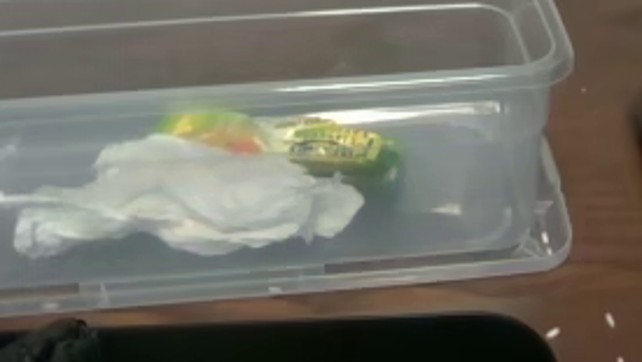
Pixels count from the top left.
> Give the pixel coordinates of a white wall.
can't see any white wall
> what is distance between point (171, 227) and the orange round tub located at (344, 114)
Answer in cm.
not found
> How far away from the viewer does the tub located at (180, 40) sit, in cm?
~40.4 centimetres
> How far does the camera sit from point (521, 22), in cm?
~33.5 centimetres
